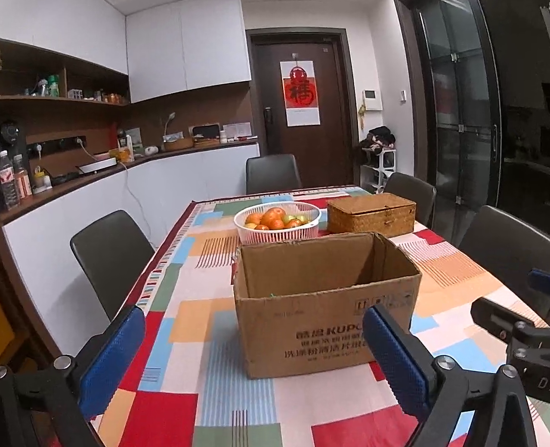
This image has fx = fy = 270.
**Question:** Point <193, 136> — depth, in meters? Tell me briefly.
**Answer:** 2.11 metres or so.

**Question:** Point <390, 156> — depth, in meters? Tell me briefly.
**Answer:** 2.21 metres or so.

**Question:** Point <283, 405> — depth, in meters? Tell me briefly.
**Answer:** 0.29 metres or so.

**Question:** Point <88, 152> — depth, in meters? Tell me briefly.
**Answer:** 1.61 metres or so.

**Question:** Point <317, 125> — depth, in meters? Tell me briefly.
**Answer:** 2.50 metres or so.

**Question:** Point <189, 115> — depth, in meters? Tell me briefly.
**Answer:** 2.15 metres or so.

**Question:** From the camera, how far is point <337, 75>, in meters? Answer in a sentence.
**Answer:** That's 2.33 metres.

